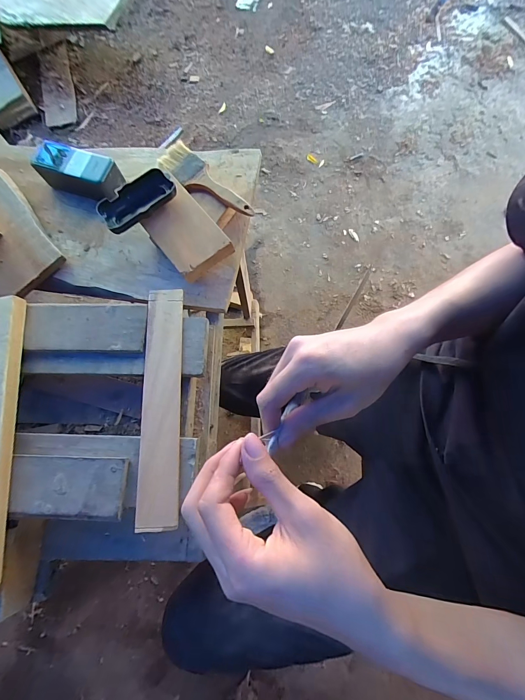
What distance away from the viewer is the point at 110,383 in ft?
1.529

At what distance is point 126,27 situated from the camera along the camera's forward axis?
1462 millimetres

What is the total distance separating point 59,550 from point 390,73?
2009mm

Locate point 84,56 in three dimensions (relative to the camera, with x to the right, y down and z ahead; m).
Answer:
(-0.793, -1.314, 1.429)

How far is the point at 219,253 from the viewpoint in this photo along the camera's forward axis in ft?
1.471

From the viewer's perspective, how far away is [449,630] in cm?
22.0

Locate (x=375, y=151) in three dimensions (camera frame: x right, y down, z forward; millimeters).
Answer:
(473, -835, 1344)

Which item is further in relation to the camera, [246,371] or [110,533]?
[246,371]

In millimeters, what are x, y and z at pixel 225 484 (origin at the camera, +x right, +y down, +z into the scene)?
(-24, 87, 207)

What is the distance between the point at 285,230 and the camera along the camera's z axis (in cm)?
125.7

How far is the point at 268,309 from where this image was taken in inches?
45.87

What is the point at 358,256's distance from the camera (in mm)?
1219

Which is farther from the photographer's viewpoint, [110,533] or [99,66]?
[99,66]

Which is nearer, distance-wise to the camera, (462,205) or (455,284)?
(455,284)

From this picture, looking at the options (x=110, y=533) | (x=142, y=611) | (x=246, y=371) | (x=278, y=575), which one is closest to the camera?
(x=278, y=575)

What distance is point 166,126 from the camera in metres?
1.357

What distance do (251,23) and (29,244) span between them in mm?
1717

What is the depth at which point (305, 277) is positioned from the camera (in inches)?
47.15

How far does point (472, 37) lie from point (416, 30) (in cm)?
25.7

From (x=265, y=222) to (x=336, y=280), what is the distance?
1.223 ft

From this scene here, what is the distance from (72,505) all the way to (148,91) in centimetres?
169.4

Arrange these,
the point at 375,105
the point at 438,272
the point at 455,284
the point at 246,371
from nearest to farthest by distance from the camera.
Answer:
the point at 455,284 → the point at 246,371 → the point at 438,272 → the point at 375,105

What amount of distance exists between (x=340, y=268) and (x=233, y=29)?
1299mm
